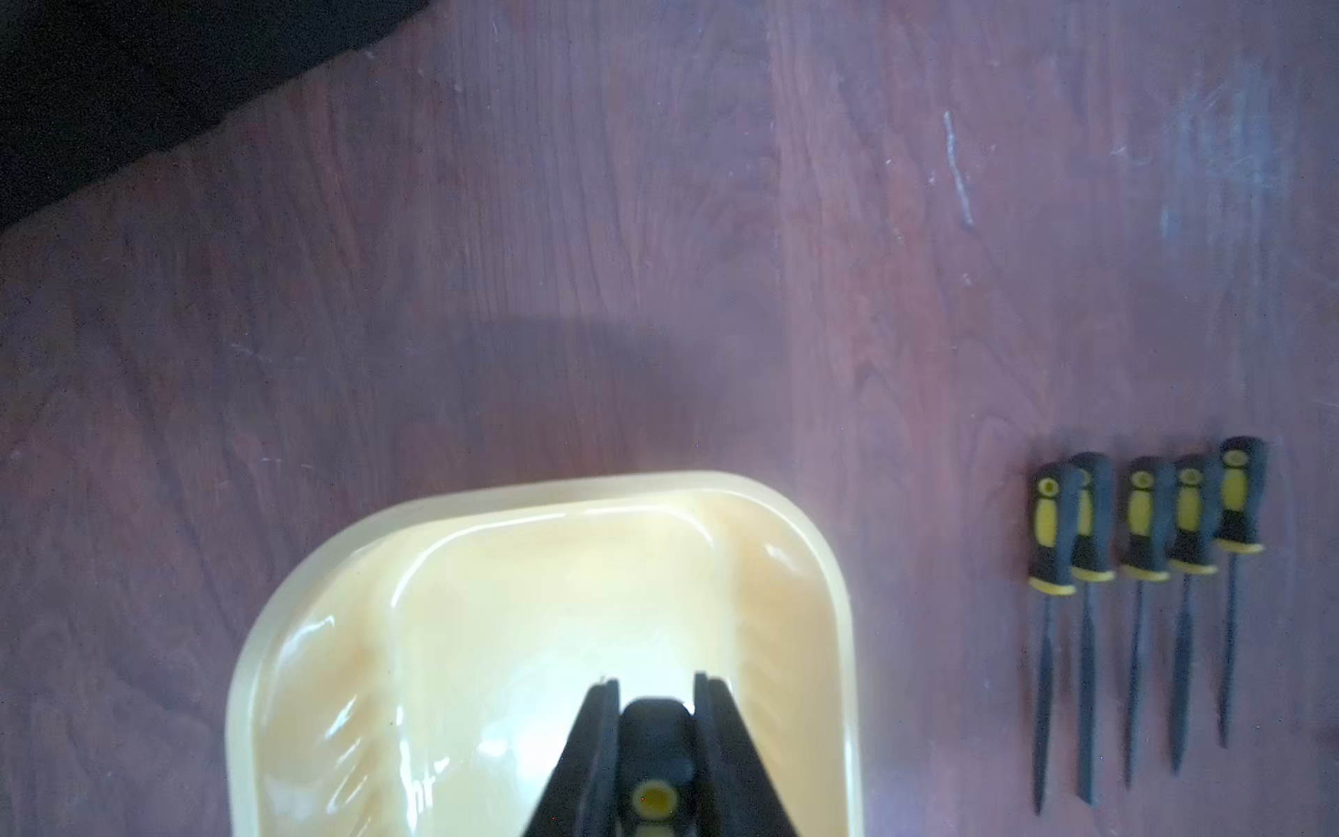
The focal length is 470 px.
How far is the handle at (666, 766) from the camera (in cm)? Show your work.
True span ≈ 1.2 cm
Edge pixels: (617, 768), (696, 766)
Span in pixels = √((696 - 617)² + (768 - 766)²) = 79 px
Depth = focal length · true span / span in pixels = 470 · 1.2 / 79 = 7.1 cm
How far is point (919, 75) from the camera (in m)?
0.225
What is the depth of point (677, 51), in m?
0.198
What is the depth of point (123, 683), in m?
0.158
